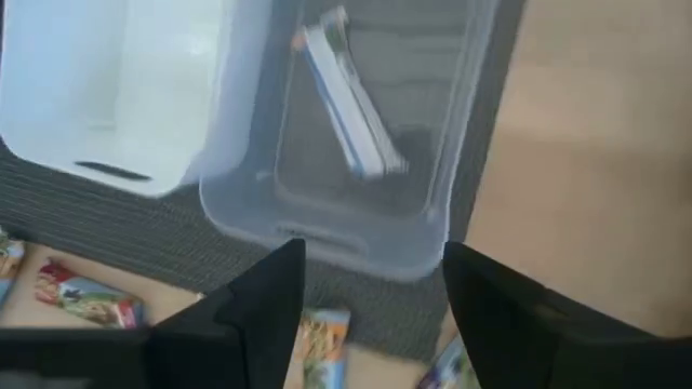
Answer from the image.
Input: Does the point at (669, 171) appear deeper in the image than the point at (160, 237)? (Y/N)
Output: N
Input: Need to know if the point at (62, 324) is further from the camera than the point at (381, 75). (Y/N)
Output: Y
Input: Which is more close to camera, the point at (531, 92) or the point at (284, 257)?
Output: The point at (284, 257)
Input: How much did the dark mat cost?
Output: I can't tell from the photo.
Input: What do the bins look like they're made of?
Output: They seem to be made of translucent plastic.
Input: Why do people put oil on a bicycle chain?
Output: Oil reduces friction and helps keep the chain from rusting.
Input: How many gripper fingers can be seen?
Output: Two gripper fingers.
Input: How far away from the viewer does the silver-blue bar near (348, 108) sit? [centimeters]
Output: ~23.0 centimeters
